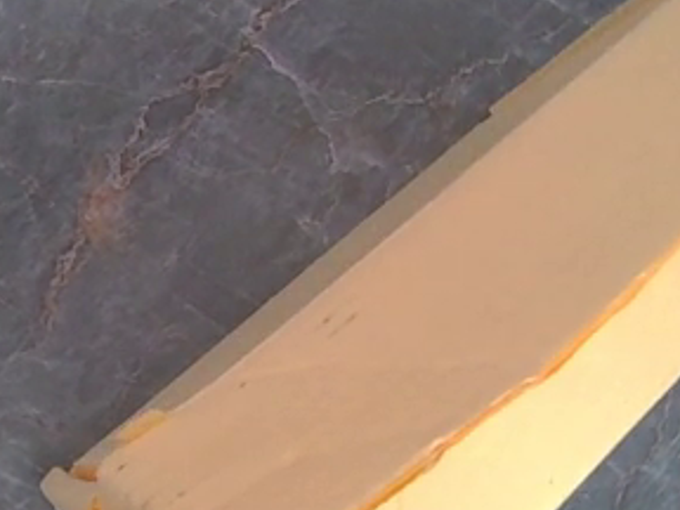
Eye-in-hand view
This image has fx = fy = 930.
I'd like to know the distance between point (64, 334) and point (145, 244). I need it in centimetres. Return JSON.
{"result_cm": 2.9}
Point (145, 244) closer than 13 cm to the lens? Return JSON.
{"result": false}
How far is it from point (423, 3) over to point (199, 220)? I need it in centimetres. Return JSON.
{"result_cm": 9.0}
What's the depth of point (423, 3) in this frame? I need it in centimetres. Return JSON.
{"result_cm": 26.4}
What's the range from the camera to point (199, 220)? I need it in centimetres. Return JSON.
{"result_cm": 22.9}
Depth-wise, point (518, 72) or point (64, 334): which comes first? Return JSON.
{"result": "point (64, 334)"}
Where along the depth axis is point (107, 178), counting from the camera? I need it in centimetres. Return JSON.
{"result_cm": 22.4}
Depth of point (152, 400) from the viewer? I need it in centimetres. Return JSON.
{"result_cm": 21.5}
